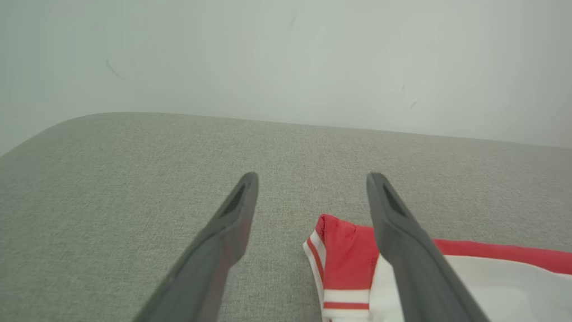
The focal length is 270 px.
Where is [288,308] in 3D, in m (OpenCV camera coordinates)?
(0.002, 0.093, 0.165)

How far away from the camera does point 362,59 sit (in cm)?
49.2

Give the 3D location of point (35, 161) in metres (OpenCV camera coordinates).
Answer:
(-0.264, 0.001, 0.296)

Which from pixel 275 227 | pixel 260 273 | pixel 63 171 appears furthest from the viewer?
pixel 63 171

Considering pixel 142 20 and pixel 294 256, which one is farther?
pixel 142 20

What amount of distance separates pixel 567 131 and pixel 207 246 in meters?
0.83

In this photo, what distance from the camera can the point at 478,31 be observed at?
0.46 m

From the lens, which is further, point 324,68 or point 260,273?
point 324,68

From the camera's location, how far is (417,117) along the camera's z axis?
1.795ft

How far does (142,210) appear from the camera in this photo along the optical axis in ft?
0.76

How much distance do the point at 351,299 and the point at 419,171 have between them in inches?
7.48

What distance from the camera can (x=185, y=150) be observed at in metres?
0.31

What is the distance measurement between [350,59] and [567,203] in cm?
38.1

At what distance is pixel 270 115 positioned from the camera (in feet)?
1.79

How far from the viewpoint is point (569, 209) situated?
0.834 ft

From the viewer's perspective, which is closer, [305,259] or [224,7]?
[305,259]

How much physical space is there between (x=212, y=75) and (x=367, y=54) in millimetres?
286

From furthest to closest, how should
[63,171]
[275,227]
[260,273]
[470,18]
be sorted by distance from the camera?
[470,18], [63,171], [275,227], [260,273]

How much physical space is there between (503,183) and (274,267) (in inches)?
11.25

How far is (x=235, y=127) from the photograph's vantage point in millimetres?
377

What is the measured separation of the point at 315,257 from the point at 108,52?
0.51m

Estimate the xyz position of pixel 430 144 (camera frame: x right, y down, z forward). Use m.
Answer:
(0.209, -0.025, 0.373)

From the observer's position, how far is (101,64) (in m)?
0.50
